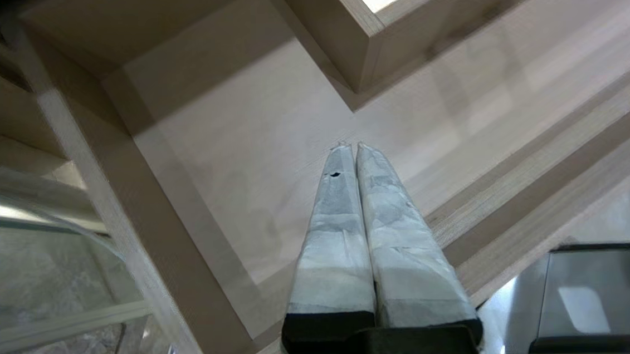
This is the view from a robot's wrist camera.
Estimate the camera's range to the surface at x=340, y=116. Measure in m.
0.402 m, roughly.
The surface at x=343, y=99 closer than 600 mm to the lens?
yes
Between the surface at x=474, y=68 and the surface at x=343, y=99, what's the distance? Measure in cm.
Approximately 15.8 cm.
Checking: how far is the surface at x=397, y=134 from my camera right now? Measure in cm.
39.8 cm, roughly.
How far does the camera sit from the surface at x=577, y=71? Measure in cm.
41.3 cm, roughly.
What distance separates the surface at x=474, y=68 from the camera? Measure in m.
Close to 0.414 m.
